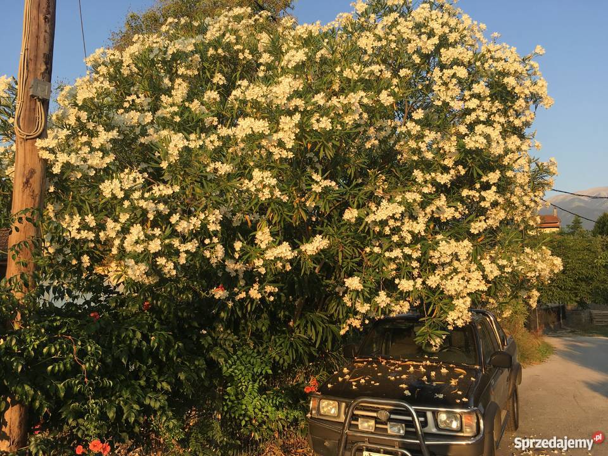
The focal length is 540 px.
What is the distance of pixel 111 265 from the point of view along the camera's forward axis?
616 centimetres

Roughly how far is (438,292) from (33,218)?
14.1 ft

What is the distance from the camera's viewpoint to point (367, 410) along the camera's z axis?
545 centimetres

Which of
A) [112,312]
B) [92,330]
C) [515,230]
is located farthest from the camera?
[515,230]

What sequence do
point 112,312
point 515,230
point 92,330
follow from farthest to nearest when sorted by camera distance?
point 515,230 → point 112,312 → point 92,330

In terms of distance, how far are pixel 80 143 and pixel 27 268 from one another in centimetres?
159

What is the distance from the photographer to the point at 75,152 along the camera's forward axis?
5.81 metres

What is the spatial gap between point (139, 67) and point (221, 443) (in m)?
4.99

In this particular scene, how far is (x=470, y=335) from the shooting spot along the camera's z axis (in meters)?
6.63

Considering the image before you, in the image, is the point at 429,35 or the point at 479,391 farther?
the point at 429,35

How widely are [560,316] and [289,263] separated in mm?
39375

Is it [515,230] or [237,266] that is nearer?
[237,266]

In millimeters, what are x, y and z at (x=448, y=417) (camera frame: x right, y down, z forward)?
(1400, 1829, 5176)

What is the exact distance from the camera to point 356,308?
6363mm

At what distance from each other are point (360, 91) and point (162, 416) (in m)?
3.96

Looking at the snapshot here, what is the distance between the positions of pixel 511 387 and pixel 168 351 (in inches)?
197

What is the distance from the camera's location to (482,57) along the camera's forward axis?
24.4ft

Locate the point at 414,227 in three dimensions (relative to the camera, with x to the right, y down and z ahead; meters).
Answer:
(1.23, -0.01, 5.94)

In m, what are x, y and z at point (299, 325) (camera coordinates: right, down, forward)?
(-0.06, 1.31, 7.18)

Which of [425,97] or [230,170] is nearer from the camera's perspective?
[230,170]

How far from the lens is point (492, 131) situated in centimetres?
650

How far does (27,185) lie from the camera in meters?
5.21

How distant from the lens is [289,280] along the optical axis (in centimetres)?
669
